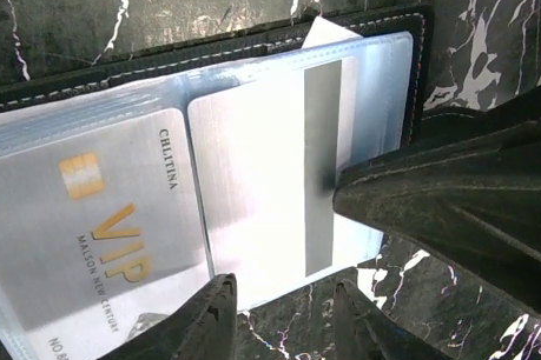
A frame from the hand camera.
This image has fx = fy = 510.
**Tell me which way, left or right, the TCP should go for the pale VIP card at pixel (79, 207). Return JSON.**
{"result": "left"}

